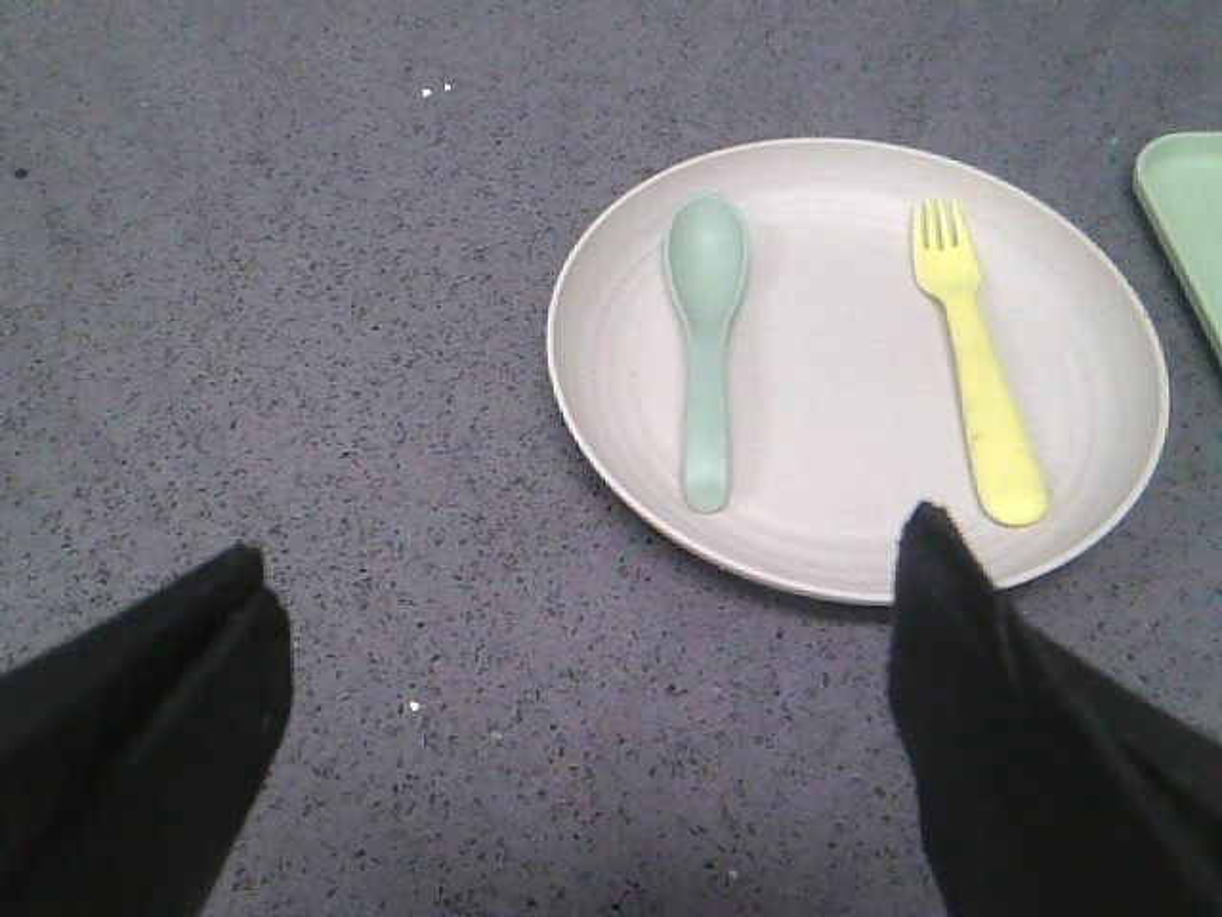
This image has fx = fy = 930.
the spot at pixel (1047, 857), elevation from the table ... 210 mm
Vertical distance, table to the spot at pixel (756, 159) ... 28 mm
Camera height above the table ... 294 mm
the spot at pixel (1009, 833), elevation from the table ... 206 mm
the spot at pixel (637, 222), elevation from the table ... 23 mm
